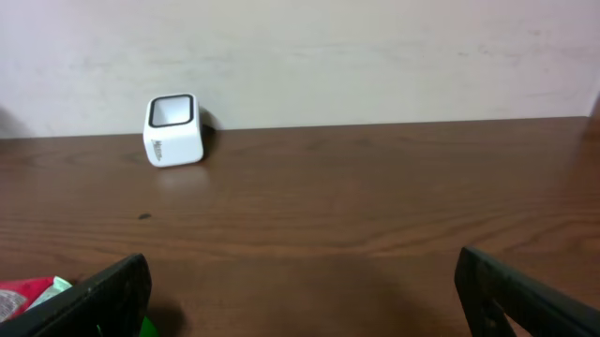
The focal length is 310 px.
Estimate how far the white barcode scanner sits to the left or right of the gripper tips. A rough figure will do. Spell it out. left: twenty centimetres
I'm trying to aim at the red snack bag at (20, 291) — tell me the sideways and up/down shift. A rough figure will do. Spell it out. left: twenty-four centimetres, then down: fourteen centimetres
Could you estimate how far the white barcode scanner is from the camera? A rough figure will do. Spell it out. forty-eight centimetres
